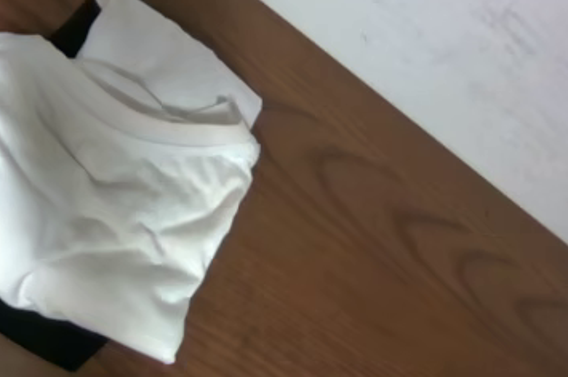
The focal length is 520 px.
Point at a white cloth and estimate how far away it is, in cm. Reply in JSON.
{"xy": [104, 146], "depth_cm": 32.7}
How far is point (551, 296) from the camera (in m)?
0.610
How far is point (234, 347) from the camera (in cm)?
43.4
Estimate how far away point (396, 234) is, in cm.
51.9
